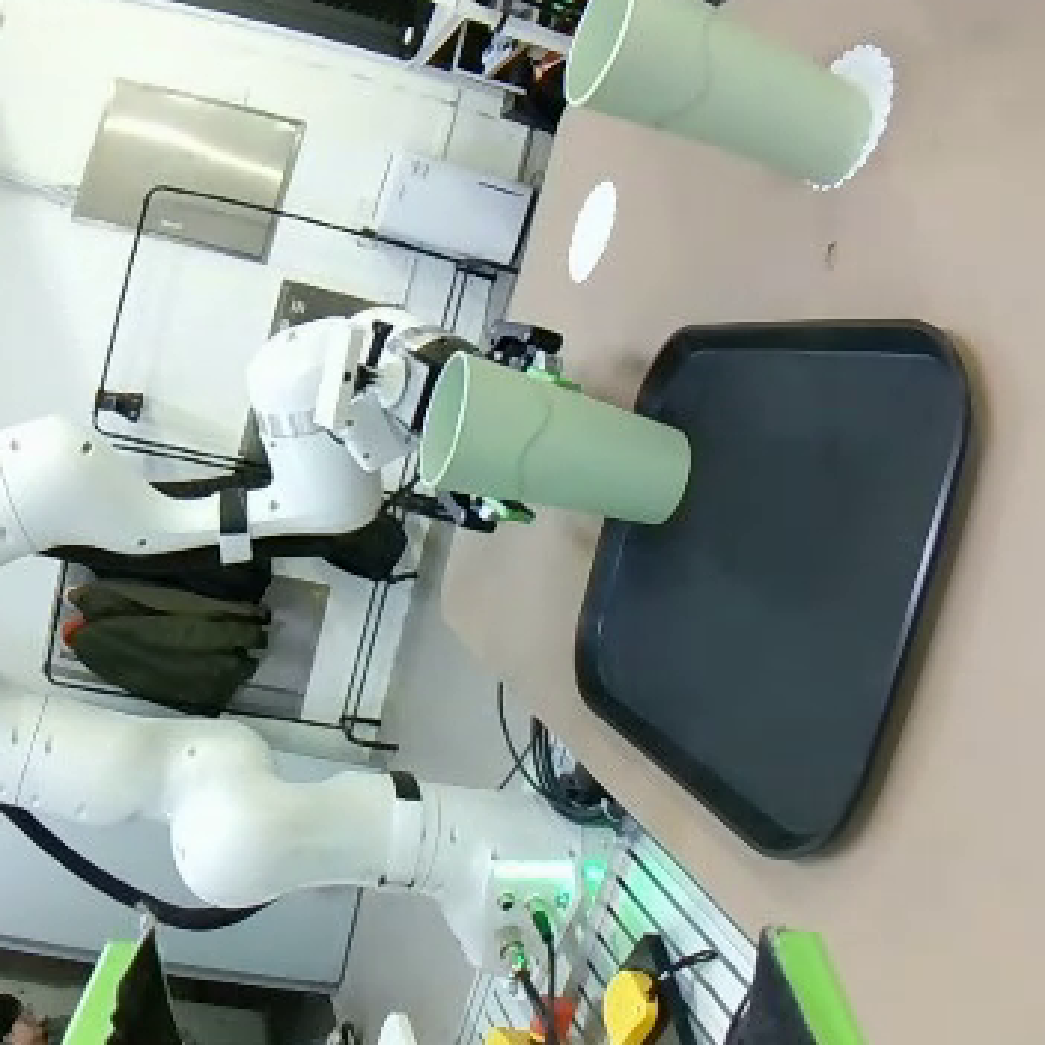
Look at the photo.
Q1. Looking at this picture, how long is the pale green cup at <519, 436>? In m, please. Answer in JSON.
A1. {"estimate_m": 0.168}

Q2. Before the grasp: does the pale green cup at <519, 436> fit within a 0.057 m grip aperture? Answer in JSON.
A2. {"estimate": false}

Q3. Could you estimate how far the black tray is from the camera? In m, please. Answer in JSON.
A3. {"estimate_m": 0.577}

